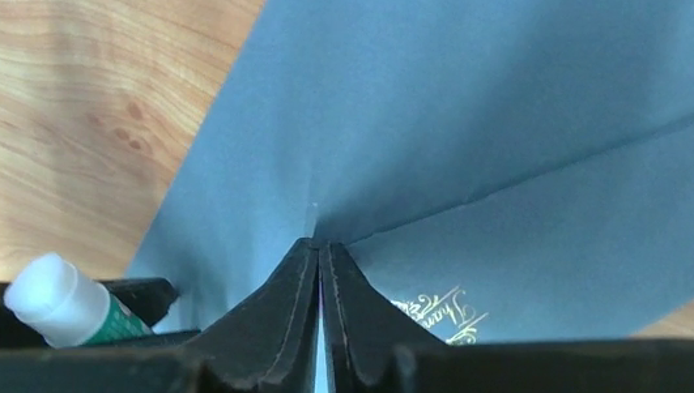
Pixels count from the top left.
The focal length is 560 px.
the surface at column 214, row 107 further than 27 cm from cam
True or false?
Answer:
False.
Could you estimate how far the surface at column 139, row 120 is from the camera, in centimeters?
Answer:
16.4 cm.
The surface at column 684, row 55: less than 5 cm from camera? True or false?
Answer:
False.
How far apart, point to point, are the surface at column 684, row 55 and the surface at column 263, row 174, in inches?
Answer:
3.8 in.
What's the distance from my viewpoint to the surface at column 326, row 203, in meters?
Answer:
0.144 m.
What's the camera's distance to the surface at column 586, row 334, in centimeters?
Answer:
13.1 cm.
